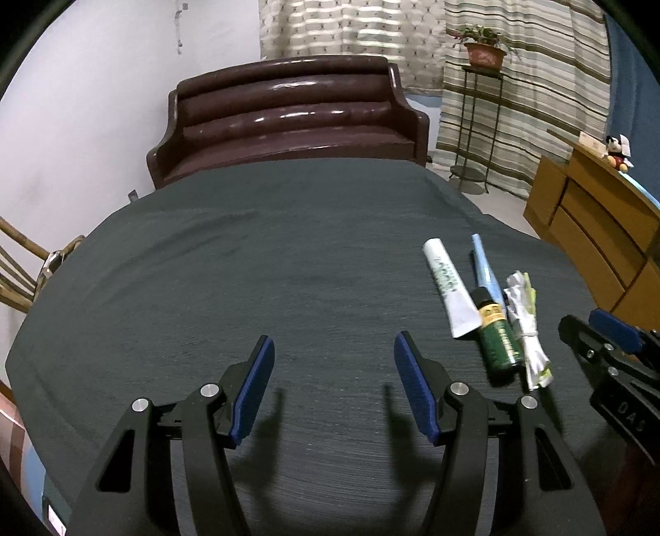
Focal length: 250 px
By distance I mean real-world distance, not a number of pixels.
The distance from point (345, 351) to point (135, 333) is one hundred eighty-two millimetres.
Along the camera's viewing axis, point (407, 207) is three hundred forty-four millimetres out.
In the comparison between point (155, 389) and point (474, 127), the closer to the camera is point (155, 389).
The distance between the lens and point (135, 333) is one hundred sixty-eight millimetres.
